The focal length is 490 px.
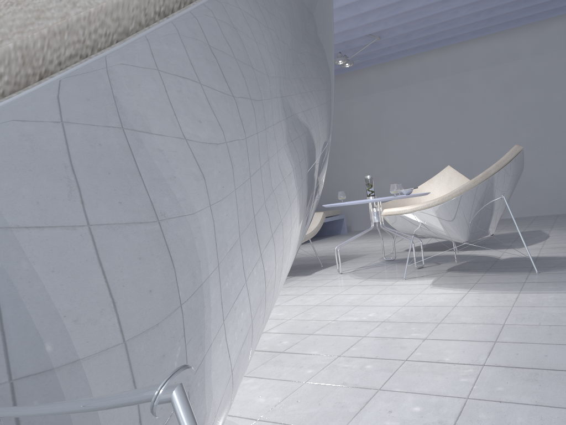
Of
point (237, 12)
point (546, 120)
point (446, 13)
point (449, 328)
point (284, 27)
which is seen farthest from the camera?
point (546, 120)

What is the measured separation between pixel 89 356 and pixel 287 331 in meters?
2.06

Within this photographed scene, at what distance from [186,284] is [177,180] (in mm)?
73

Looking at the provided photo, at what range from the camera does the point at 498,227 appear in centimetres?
573

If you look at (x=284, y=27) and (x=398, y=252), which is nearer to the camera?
(x=284, y=27)

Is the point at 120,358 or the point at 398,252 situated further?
the point at 398,252

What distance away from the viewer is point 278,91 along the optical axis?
11.2 inches

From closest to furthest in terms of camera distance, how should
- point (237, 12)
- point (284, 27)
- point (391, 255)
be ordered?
point (237, 12) → point (284, 27) → point (391, 255)

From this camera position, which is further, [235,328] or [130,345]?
[235,328]

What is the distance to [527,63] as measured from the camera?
6.59 metres

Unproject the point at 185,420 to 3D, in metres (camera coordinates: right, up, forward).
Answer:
(-0.06, -0.14, 0.32)

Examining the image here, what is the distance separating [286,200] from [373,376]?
1.34 m

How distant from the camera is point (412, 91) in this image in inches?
292

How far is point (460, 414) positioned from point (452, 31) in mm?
6045

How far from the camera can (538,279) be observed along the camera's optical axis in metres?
2.69

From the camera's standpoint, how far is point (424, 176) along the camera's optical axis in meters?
7.42

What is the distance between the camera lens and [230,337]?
0.39 metres

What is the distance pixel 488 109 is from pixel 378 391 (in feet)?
20.8

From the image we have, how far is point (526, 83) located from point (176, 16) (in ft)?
24.3

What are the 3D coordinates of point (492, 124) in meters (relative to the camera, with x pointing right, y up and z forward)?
(2.93, 1.23, 6.87)

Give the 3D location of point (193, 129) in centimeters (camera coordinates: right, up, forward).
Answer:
(-4, 4, 24)

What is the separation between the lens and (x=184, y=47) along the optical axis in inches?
8.2

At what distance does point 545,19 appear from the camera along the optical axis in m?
6.44
